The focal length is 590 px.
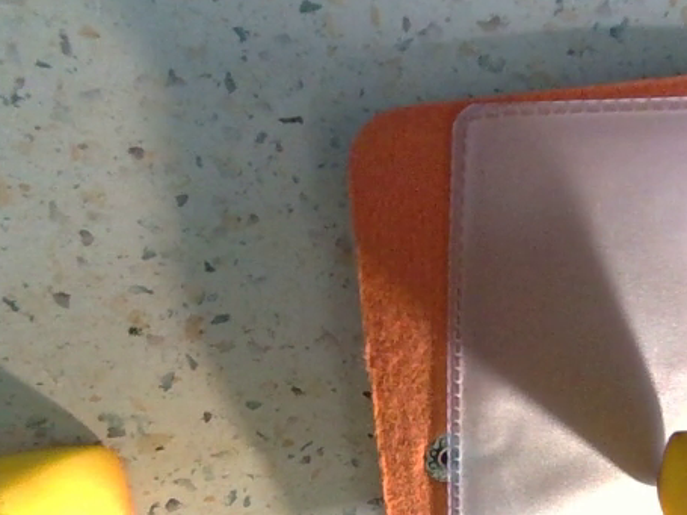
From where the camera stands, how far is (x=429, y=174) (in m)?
0.083

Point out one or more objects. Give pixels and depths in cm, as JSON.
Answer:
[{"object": "table", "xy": [115, 112], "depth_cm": 7.9}]

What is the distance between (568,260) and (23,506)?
8.2 centimetres

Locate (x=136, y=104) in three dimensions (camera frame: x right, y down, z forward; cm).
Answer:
(-2.8, -2.0, 7.9)

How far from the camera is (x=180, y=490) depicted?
0.094m

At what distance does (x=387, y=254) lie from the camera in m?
0.086

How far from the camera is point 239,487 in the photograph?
9.5 centimetres

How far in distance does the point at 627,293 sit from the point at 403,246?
0.037 meters

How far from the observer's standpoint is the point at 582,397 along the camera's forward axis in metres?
0.095

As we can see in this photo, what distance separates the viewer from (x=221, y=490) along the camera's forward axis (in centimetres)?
9.5

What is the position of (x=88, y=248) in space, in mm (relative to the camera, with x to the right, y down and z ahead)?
(-35, -1, 83)

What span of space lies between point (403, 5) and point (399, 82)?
1.0 centimetres

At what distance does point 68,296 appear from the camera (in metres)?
0.085

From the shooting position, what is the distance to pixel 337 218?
0.282 ft

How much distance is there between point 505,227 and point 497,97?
19 mm
